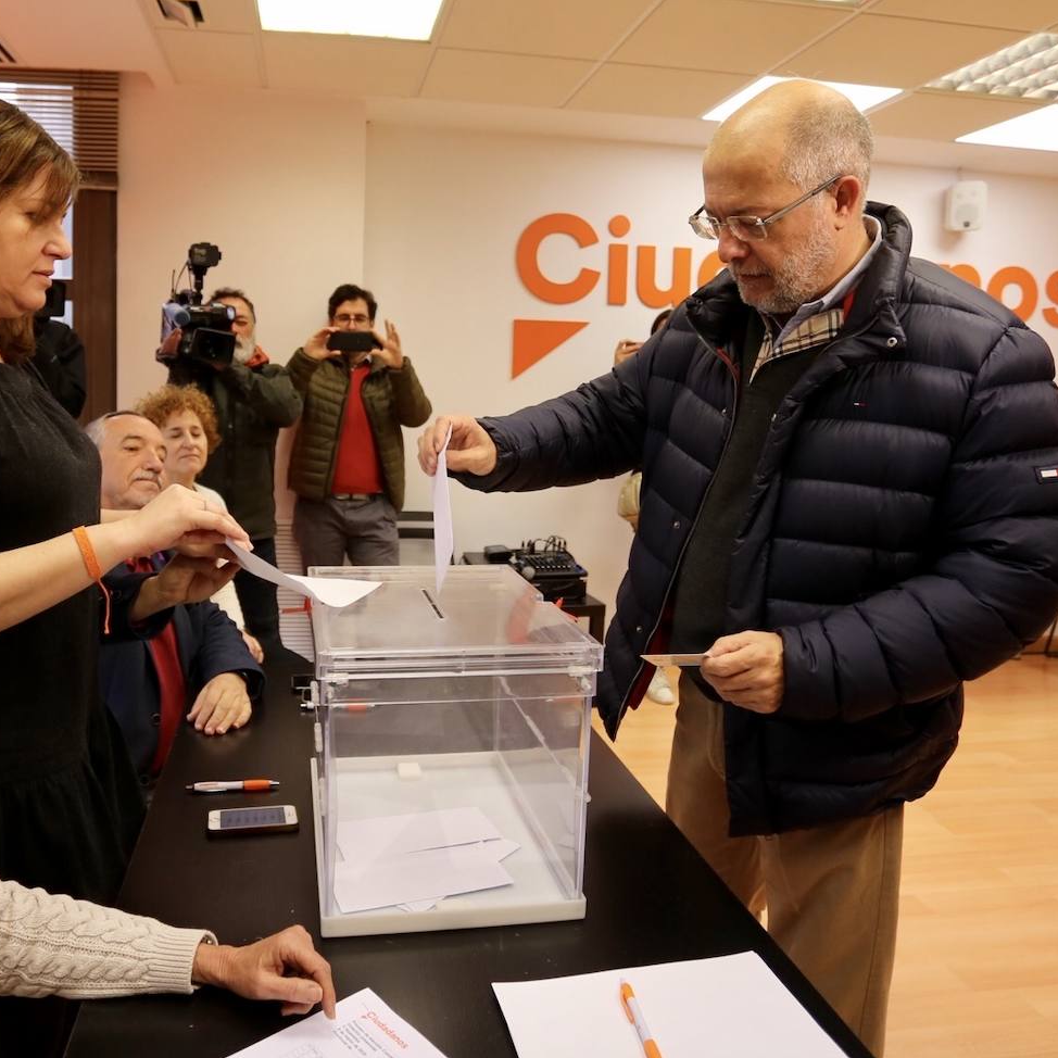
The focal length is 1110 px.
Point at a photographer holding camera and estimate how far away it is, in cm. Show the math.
Position in the image: (240, 420)
Edges: (204, 244), (276, 642)
Size in pixels = √((276 - 204)² + (642 - 244)²) = 404 px
Real size ≈ 109.7 cm
Distance from the camera = focal length × real size / size in pixels = 1110 × 109.7 / 404 = 301.4 cm
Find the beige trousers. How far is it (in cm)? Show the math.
Position in the image: (797, 876)
Edges: (675, 718), (890, 990)
Size in pixels = √((890 - 675)² + (990 - 718)²) = 347 px
Real size ≈ 41.3 cm
Distance from the camera = focal length × real size / size in pixels = 1110 × 41.3 / 347 = 132.1 cm
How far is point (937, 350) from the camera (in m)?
1.207
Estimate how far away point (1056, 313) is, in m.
4.118
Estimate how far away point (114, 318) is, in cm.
341.7
